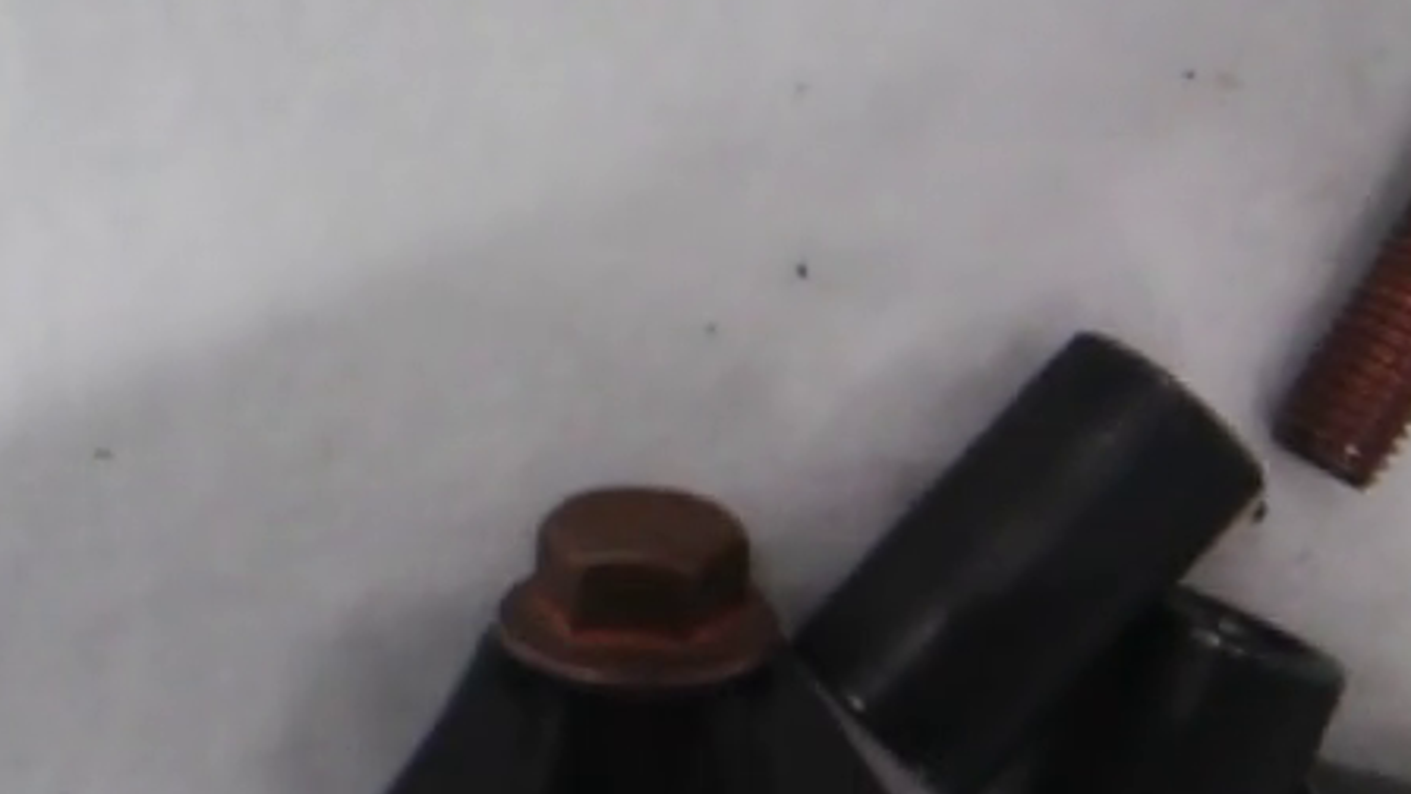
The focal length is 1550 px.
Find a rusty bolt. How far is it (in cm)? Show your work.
Position in the image: (637, 600)
Opposite edges: (518, 589), (754, 589)
Size in pixels = 754 - 518 = 236 px
True size: about 1.7 cm
Depth = focal length * true size / size in pixels = 1550 * 1.7 / 236 = 11.2 cm
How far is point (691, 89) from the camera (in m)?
0.12
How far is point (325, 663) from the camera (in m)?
0.12
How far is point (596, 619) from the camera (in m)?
0.11
